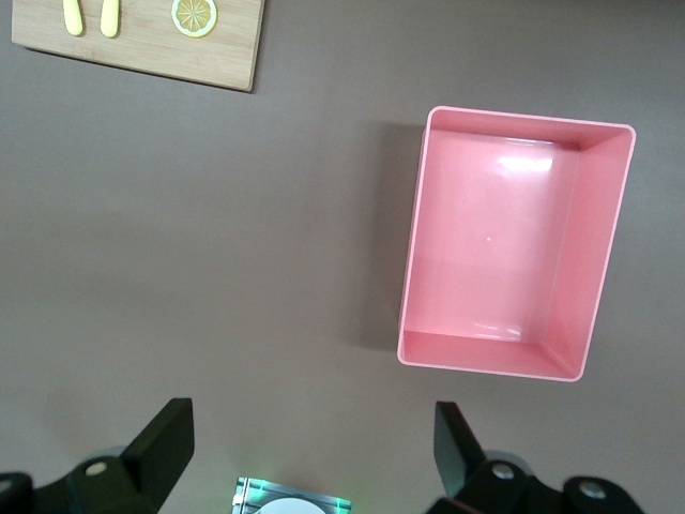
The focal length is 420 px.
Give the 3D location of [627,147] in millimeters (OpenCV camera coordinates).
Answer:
(330, -130, 479)

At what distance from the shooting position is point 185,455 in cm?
14.2

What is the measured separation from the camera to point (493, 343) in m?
0.612

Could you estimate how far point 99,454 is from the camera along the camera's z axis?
0.700 m

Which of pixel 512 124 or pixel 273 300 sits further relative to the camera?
pixel 273 300

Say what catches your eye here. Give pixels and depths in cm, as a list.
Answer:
- bin (514,241): 59.9 cm

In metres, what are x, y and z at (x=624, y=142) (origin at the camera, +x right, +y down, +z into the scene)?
(0.331, -0.137, 0.486)

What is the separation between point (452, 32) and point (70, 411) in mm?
835

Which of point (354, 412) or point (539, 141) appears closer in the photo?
point (539, 141)

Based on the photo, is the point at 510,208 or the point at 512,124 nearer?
the point at 512,124

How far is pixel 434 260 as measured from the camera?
609 millimetres

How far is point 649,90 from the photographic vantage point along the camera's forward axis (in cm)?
55.4

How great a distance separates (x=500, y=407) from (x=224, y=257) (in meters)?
0.489

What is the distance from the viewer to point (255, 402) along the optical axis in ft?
2.190

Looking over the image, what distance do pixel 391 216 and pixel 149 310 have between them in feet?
1.318

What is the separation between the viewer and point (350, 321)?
0.635 m

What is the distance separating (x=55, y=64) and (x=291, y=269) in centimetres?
44.3

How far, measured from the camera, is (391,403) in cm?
65.7
